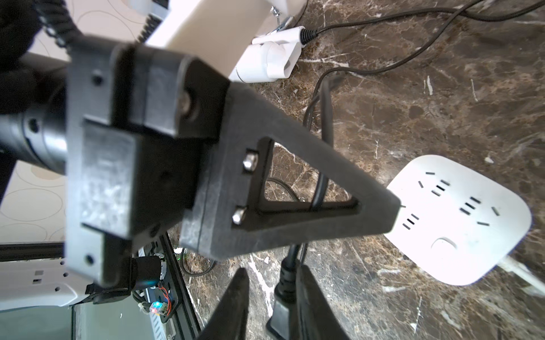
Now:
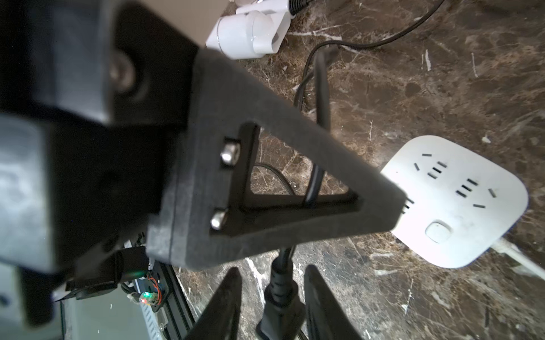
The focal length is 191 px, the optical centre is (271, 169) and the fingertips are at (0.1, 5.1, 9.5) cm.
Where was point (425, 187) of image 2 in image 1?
[429, 204]
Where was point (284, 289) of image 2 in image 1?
[291, 288]
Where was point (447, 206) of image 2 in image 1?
[451, 223]
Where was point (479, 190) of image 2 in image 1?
[482, 208]
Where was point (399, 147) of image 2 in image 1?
[404, 165]
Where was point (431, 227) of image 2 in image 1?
[436, 243]
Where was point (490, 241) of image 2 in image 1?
[496, 259]
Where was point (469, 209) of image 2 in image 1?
[474, 227]
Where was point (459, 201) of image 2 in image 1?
[463, 218]
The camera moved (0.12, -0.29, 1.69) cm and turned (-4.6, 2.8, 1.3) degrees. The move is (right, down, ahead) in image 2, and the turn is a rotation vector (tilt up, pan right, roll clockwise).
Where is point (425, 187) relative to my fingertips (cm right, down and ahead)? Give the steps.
Match in image 1: (429, 204)
Lens distortion: small
With the camera's turn undone = (429, 204) rotated by (4.6, -2.8, -1.3) degrees = (413, 184)
Parallax in x = 413 - 425 = -12 px
Pixels from centre = 413 - 271 = 142 px
Depth = (focal length * move right - pixels from centre * move ahead) / parallax = (191 * 0.12 - 142 * 1.69) / (-12) = (22.92 - 239.98) / (-12) = -217.06 / (-12) = 18.1 cm
Right of the camera = (x - centre x) * depth / focal length = (425 - 271) * 18.1 / 191 = 14.6 cm
Down from the camera = (y - centre y) * depth / focal length = (187 - 169) * 18.1 / 191 = 1.7 cm
From the fingertips = (right, down, depth) - fingertips = (14.6, 1.7, 18.1) - (0.1, 5.1, 9.5) = (14.5, -3.4, 8.6) cm
Between the fingers? no
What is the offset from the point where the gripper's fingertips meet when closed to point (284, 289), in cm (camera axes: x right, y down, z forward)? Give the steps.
Match in image 1: (291, 288)
Lens distortion: small
With the camera's turn undone = (291, 288) rotated by (4.6, -2.8, -1.3) degrees = (283, 267)
Parallax in y = 267 - 289 = -22 px
Pixels from centre = 267 - 169 = 98 px
Depth = (focal length * move down - pixels from centre * move ahead) / parallax = (191 * (-0.29) - 98 * 1.69) / (-22) = (-55.39 - 165.62) / (-22) = -221.01 / (-22) = 10.0 cm
Right of the camera ≈ 0.7 cm
Down from the camera ≈ 5.9 cm
From the fingertips = (right, down, depth) - fingertips = (0.7, 5.9, 10.0) - (0.1, 5.1, 9.5) = (0.6, 0.8, 0.5) cm
Between the fingers? yes
